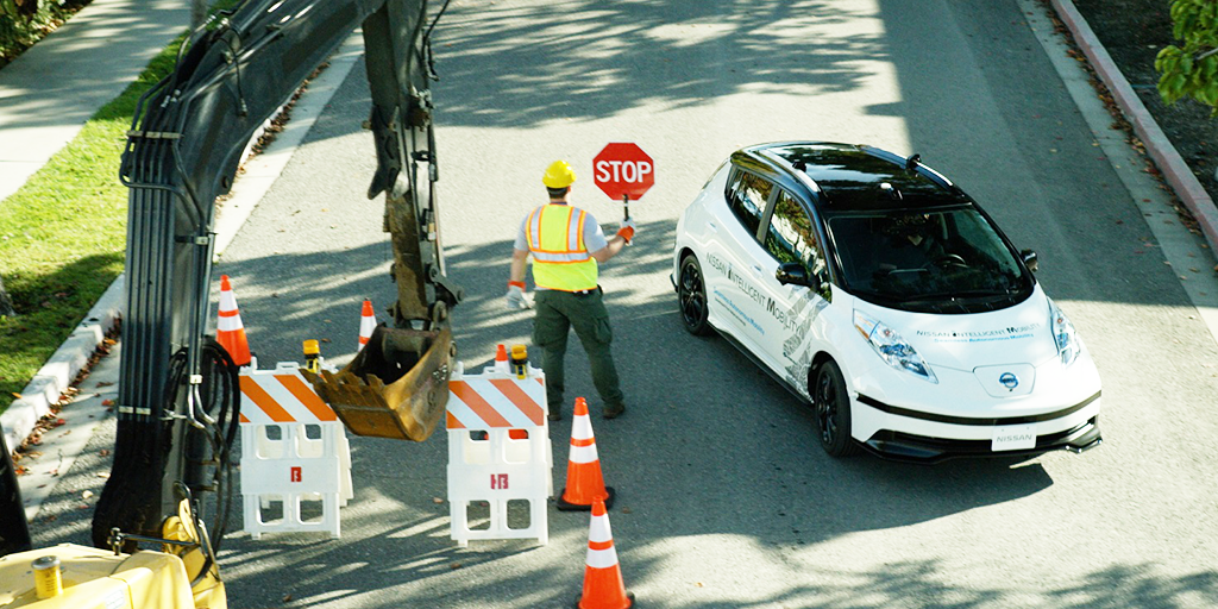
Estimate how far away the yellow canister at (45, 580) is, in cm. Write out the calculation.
Edge pixels: (47, 555), (47, 599)
Physical size ≈ 18.4 cm
Size in pixels = 599 - 555 = 44 px
Focal length ≈ 2300 px
Depth = focal length * physical size / size in pixels = 2300 * 18.4 / 44 = 961.8 cm
